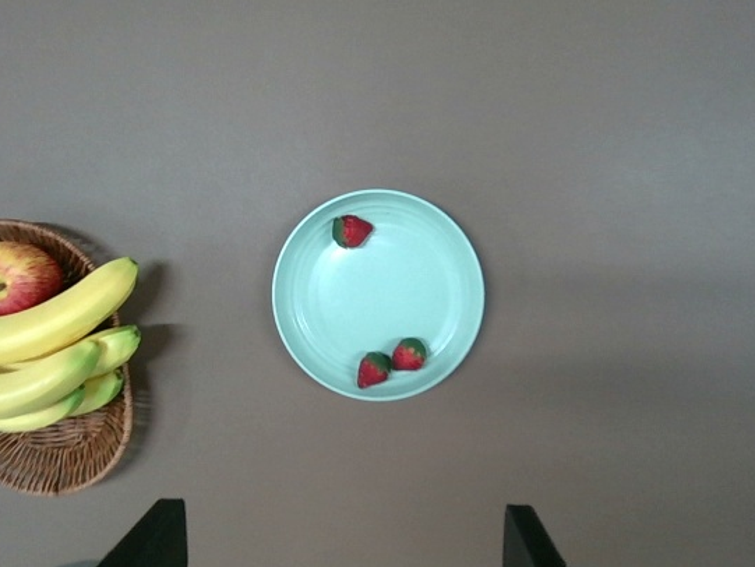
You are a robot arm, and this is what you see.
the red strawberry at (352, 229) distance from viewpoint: 49.4 centimeters
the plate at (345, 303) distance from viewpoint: 53.2 centimeters
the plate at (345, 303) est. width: 19.8 centimeters
